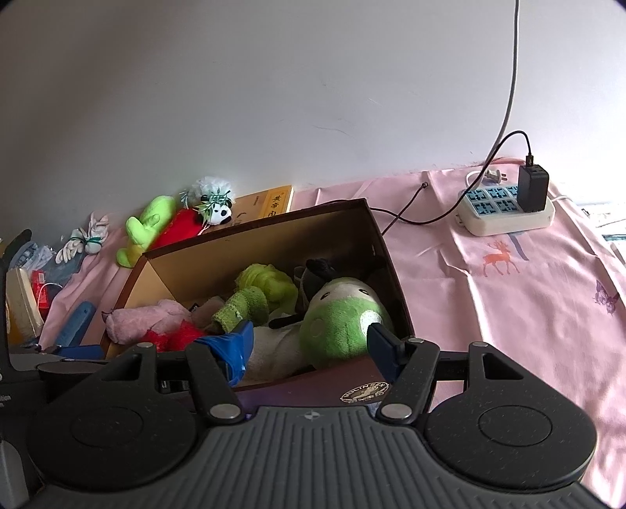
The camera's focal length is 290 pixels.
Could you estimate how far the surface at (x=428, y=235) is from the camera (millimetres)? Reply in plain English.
From the viewpoint of this photo, the surface at (x=428, y=235) is 421 millimetres away.
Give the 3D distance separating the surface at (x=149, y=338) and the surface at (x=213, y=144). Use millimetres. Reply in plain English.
Between the surface at (x=149, y=338) and the surface at (x=213, y=144), the distance is 441 millimetres.
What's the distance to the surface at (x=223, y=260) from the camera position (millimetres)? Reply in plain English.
From the lens, the surface at (x=223, y=260) is about 385 millimetres away.
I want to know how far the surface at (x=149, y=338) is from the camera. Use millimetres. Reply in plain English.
Measured from the camera, the surface at (x=149, y=338) is 249 millimetres away.
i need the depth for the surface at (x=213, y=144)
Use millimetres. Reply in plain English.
The camera is separated from the surface at (x=213, y=144) by 555 millimetres.
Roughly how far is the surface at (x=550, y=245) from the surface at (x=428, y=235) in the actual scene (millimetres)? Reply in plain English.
Measured in 3D, the distance from the surface at (x=550, y=245) to the surface at (x=428, y=235) is 204 millimetres.
